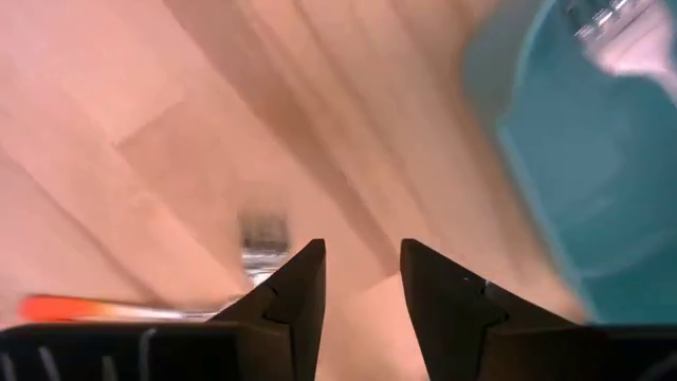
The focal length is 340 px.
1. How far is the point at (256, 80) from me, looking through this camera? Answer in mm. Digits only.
168
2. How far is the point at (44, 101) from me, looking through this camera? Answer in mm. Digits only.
164
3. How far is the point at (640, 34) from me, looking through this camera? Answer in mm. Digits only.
169
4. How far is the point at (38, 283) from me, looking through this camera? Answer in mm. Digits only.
199
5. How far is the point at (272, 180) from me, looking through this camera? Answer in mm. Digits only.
186
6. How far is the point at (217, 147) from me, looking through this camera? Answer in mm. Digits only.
178
